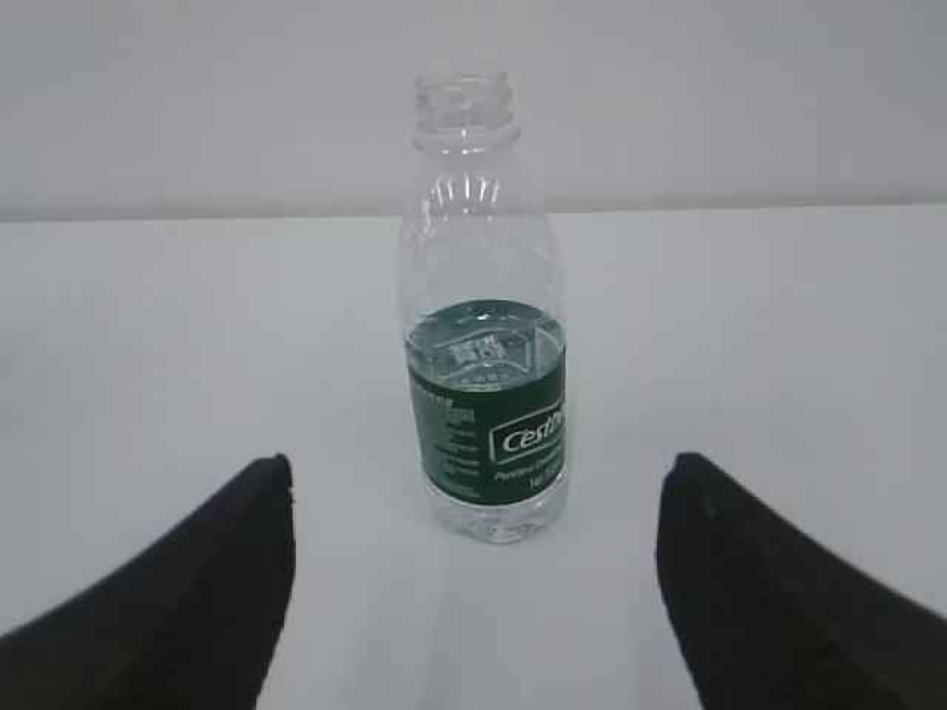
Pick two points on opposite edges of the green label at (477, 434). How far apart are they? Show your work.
Physical span ~ 5.4 cm
Edges: (420, 440), (564, 427)
Apparent span = sqrt((564 - 420)**2 + (440 - 427)**2) = 145 px
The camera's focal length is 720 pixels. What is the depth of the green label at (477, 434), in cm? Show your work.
Distance from the camera = focal length * physical span / apparent span = 720 * 5.4 / 145 = 26.8 cm
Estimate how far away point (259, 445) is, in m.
0.349
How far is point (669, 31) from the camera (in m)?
0.444
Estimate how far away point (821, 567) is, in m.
0.083
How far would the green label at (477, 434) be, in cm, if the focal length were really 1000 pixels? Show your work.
Distance from the camera = focal length * physical span / apparent span = 1000 * 5.4 / 145 = 37.2 cm
